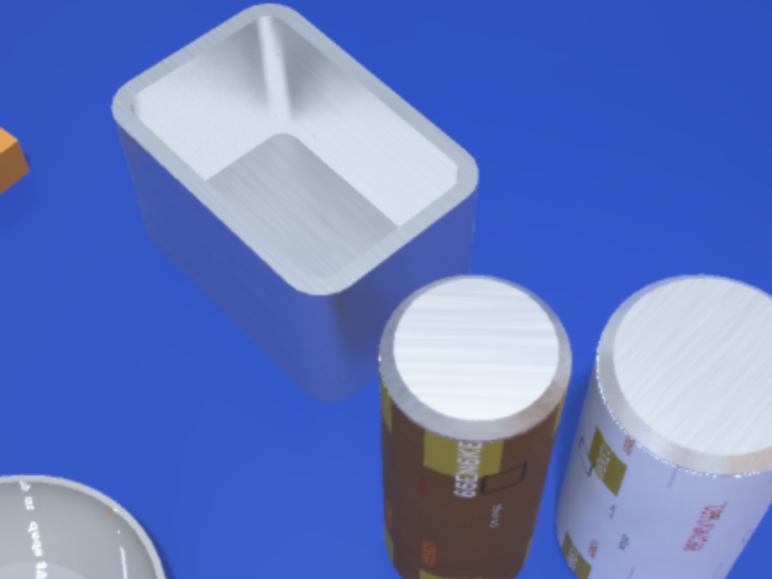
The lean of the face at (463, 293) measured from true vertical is 90 degrees.
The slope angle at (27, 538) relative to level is 41 degrees.
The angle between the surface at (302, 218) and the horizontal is 0 degrees.
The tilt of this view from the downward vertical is 33 degrees.
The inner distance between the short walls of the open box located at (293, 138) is 10.9 cm.
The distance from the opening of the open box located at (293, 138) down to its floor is 6.8 cm.
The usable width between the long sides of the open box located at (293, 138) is 7.0 cm.
